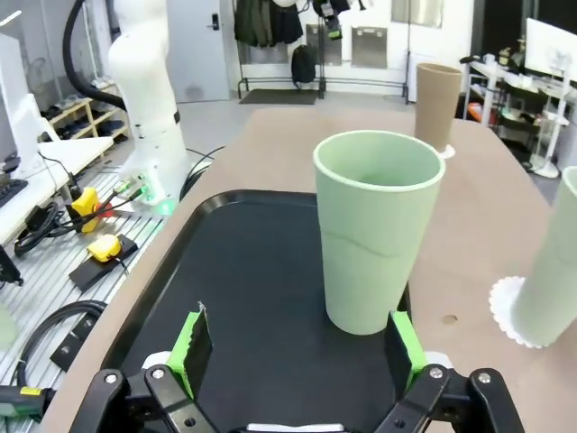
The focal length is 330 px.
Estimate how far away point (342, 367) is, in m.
0.250
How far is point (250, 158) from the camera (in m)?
0.562
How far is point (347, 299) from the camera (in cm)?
24.8
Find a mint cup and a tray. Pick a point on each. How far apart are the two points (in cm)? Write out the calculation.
Mint cup: at (391, 164), depth ~ 24.0 cm
Tray: at (285, 367), depth ~ 25.2 cm
Gap in the image plane ~ 18.3 cm
Depth gap = 25.2 - 24.0 = 1.2 cm
Total distance = sqrt(gap in the image plane**2 + depth gap**2) = sqrt(18.3**2 + 1.2**2) = 18.3 cm
